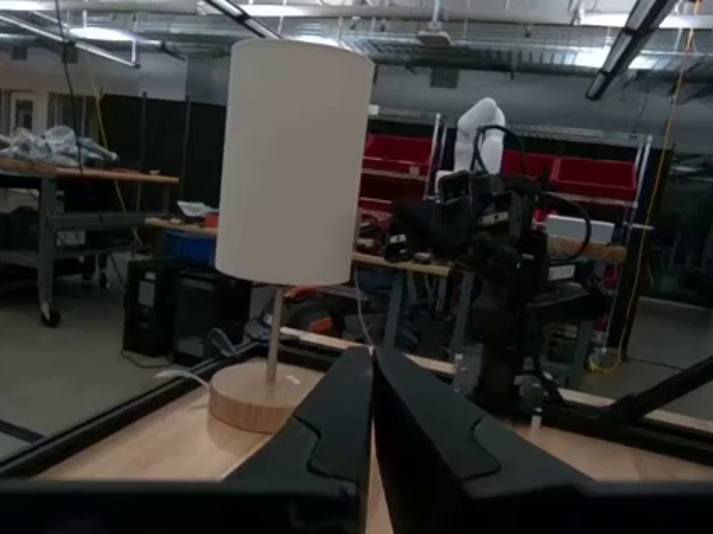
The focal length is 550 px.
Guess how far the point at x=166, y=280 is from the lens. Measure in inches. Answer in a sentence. The distance between the lens and the point at x=166, y=280 is 119.9 inches.
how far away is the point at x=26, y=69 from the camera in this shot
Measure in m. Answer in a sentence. The distance from the camera to the point at x=26, y=69 is 4.927 metres.
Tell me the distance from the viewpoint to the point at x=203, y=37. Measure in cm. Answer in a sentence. The point at x=203, y=37 sits 499.2 centimetres from the camera.
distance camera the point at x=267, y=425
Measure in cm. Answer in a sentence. The camera is separated from the point at x=267, y=425 by 59.0 centimetres.
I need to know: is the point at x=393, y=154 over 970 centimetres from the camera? no
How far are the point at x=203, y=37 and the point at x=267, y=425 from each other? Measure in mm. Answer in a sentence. The estimated distance from the point at x=267, y=425 to the point at x=203, y=37 is 5130 millimetres.
